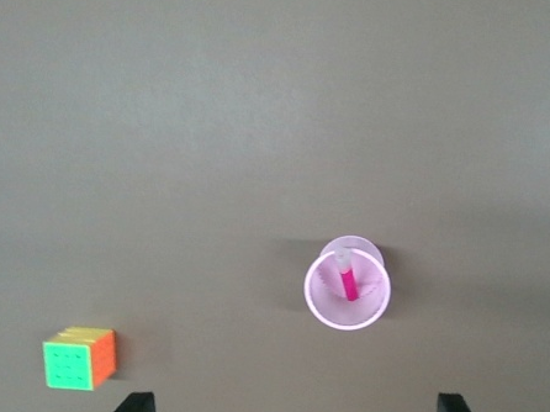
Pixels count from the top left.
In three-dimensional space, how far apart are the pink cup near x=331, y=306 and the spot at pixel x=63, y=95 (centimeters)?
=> 42.1 cm
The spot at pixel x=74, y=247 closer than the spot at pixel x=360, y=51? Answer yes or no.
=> no
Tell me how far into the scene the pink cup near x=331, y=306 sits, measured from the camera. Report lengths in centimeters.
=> 54.6 cm
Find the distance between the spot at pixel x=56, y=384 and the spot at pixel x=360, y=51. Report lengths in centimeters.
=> 55.2 cm
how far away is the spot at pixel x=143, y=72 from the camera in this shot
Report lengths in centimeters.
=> 61.1 cm
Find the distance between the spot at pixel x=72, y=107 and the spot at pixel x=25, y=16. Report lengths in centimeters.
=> 11.9 cm
